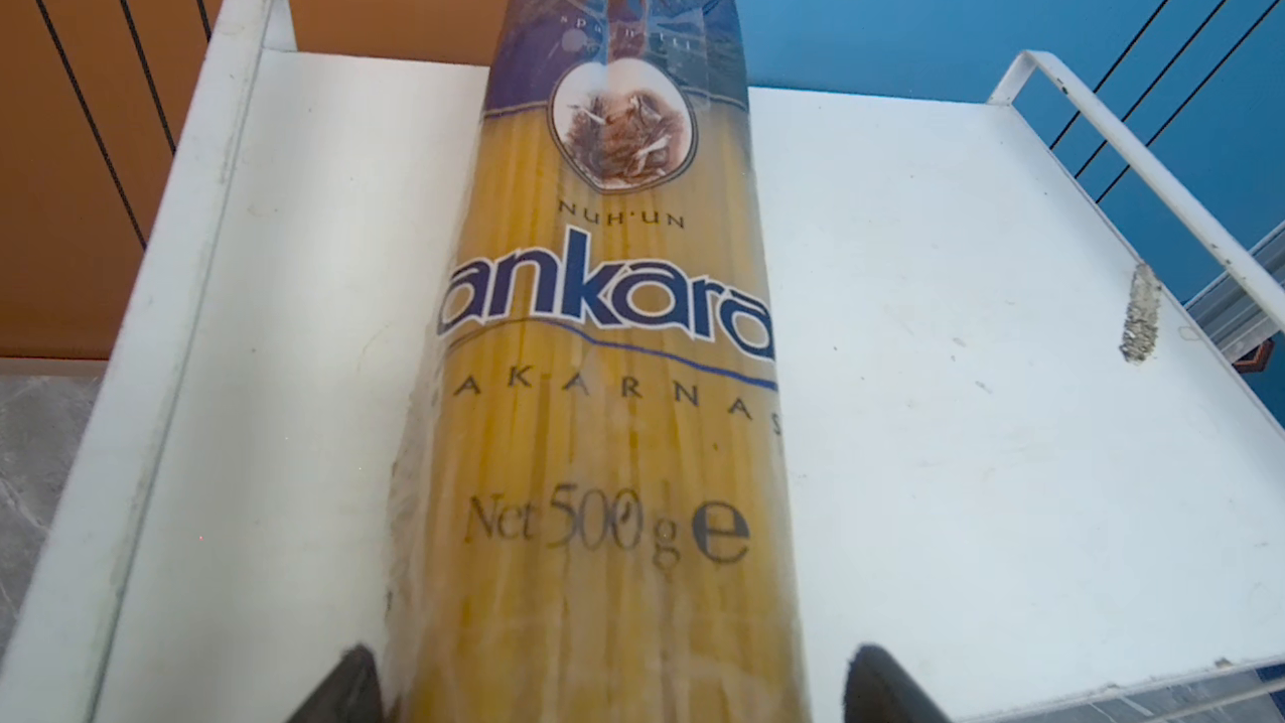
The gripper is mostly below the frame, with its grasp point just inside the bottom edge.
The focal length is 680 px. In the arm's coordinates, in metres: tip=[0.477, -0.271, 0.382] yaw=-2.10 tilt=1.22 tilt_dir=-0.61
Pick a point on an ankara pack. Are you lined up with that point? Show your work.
Ankara pack: at (606, 442)
Going straight down, the gripper lands at: (611, 694)
Gap right in the picture ≈ -0.002 m
Gap up in the picture ≈ 0.035 m
Picture right, in the arm's axes = (cos(yaw), sin(yaw)) = (cos(-2.10), sin(-2.10)) = (-0.505, -0.863)
Picture up, in the arm's axes = (-sin(yaw), cos(yaw)) = (0.863, -0.505)
Move = gap right × picture right + gap up × picture up = -0.002 × (-0.505, -0.863) + 0.035 × (0.863, -0.505) = (0.031, -0.016) m
Goal = tip + move = (0.477, -0.271) + (0.031, -0.016) = (0.508, -0.287) m
Length of the move = √(0.031² + (-0.016)²) = 0.035 m
Lined up (within 0.02 m)? 0.035 ≥ 0.02, so no
